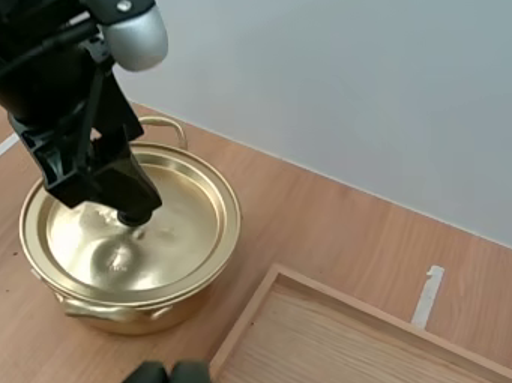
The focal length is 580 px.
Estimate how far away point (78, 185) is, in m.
0.36
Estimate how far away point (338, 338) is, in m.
0.47
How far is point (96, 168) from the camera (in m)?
0.37
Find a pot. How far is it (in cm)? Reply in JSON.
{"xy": [129, 280], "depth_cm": 42.1}
